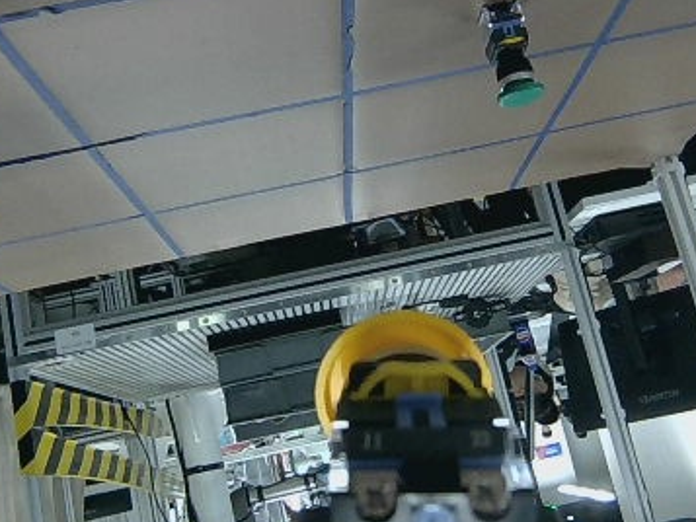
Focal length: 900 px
<question>Tell me the distance between the camera and the spot at pixel column 324, row 182. [cm]</question>
<answer>Roughly 106.3 centimeters</answer>
<question>Tell me the distance between the camera and the spot at pixel column 622, row 437. [cm]</question>
<answer>Roughly 178.5 centimeters</answer>
<question>Tell me the distance between the camera and the spot at pixel column 336, row 28. [cm]</question>
<answer>Roughly 68.6 centimeters</answer>
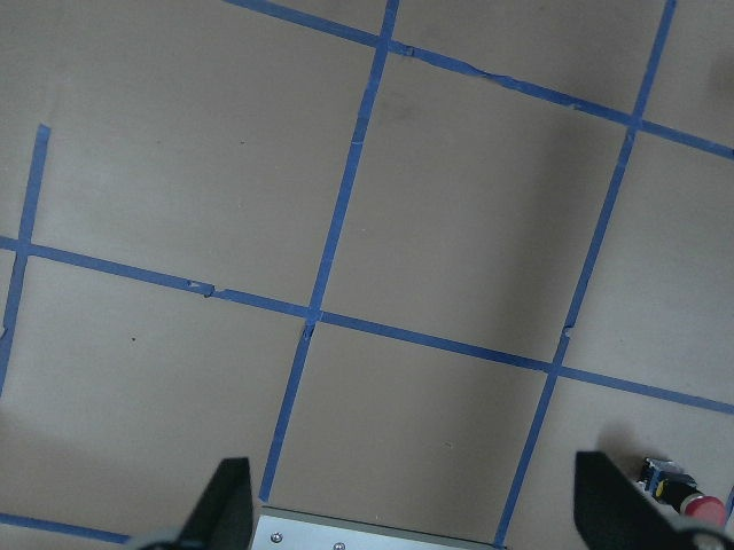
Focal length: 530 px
<question>Tell me the distance between the camera and the spot at pixel column 709, row 254. [cm]</question>
<answer>Roughly 51.0 centimeters</answer>
<question>Tell me the distance between the camera and the spot at pixel column 616, row 449. [cm]</question>
<answer>Roughly 53.3 centimeters</answer>
<question>Tell me the distance between the camera and the spot at pixel column 198, row 418. [cm]</question>
<answer>Roughly 47.7 centimeters</answer>
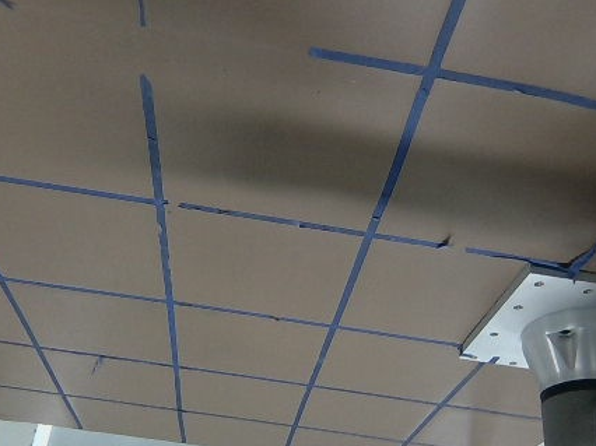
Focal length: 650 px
<question>Tell me the distance between the camera and the spot at pixel column 431, row 229. [cm]</question>
<answer>Roughly 71.1 centimeters</answer>
<question>Tell me the distance between the camera and the spot at pixel column 144, row 183. [cm]</question>
<answer>Roughly 69.6 centimeters</answer>
<question>Tell me the distance between the camera and the spot at pixel column 28, row 189. [cm]</question>
<answer>Roughly 72.4 centimeters</answer>
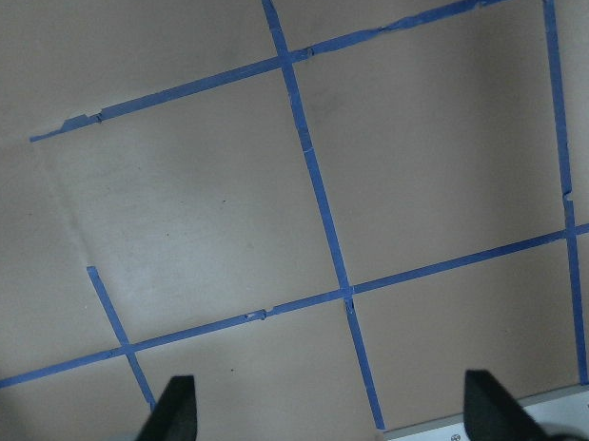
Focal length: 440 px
<question>Tell me the distance between the camera and the spot at pixel column 98, row 73. [cm]</question>
<answer>Roughly 39.6 centimeters</answer>
<question>Tell me the distance between the camera and the spot at pixel column 24, row 192. [cm]</question>
<answer>Roughly 42.7 centimeters</answer>
<question>Tell me the distance between the camera and the spot at pixel column 9, row 248. [cm]</question>
<answer>Roughly 44.3 centimeters</answer>
